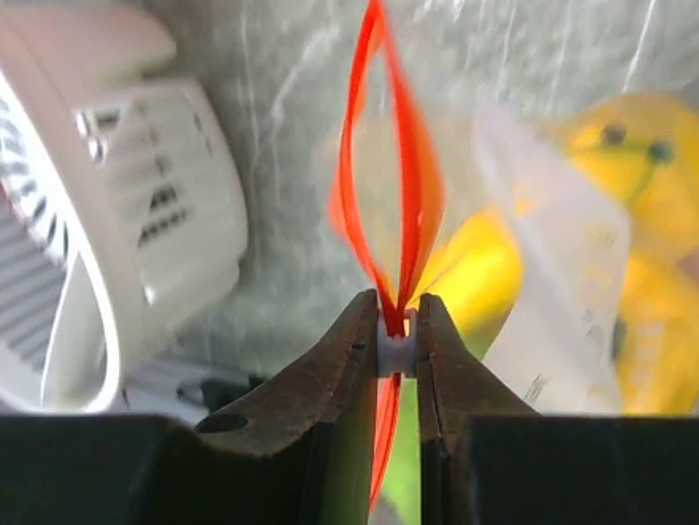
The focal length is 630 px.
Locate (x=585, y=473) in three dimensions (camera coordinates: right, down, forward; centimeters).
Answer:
(1.2, 1.1, 3.1)

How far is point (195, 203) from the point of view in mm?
505

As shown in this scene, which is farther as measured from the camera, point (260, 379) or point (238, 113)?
point (260, 379)

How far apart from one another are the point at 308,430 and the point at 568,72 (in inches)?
12.56

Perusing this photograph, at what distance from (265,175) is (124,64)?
0.439 feet

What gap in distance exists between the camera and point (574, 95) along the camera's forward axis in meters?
0.339

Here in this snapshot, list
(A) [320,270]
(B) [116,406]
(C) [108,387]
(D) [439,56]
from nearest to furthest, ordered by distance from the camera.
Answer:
(D) [439,56], (C) [108,387], (A) [320,270], (B) [116,406]

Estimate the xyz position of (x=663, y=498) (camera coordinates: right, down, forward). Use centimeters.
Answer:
(1.6, 1.2, 3.0)

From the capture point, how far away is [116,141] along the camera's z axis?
17.64 inches

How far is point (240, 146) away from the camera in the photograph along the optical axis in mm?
533

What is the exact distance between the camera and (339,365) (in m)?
0.099

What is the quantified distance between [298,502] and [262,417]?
2.7 centimetres

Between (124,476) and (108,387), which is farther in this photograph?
(108,387)

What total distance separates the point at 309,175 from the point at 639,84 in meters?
0.262

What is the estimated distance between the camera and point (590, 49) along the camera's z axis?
1.060ft

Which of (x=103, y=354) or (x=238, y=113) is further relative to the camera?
(x=103, y=354)

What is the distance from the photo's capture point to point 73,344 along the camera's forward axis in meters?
0.518

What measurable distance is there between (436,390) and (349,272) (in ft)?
1.408

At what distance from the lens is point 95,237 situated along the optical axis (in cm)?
41.9

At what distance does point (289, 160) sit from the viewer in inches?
19.88

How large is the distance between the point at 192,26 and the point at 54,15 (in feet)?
0.325

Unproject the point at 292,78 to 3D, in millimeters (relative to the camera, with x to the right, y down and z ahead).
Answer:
(-42, -137, 466)

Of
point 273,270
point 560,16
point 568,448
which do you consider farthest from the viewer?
point 273,270
